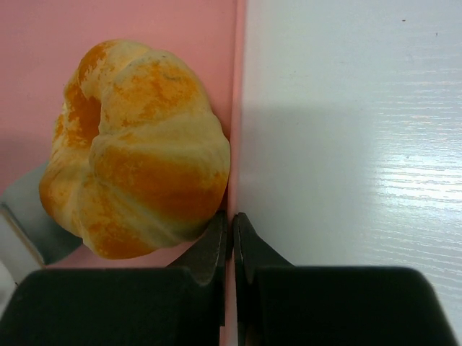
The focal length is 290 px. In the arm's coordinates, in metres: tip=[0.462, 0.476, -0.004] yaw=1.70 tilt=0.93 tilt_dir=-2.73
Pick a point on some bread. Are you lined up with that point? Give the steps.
Bread: pixel (133, 182)
Where the gripper would land if it went straight down: (230, 217)
Offset right in the picture ~ -0.015 m
Offset up in the picture ~ 0.018 m
Picture right, in the arm's axes = (cos(yaw), sin(yaw)) = (cos(1.70), sin(1.70)) = (-0.129, 0.992)
Picture up, in the arm's axes = (-sin(yaw), cos(yaw)) = (-0.992, -0.129)
Move = offset right * picture right + offset up * picture up = -0.015 * (-0.129, 0.992) + 0.018 * (-0.992, -0.129) = (-0.016, -0.017) m
Goal = tip + move = (0.462, 0.476) + (-0.016, -0.017) = (0.446, 0.459) m
Length of the move = sqrt((-0.016)**2 + (-0.017)**2) = 0.023 m
Lined up (within 0.02 m)? 0.023 >= 0.02, so no
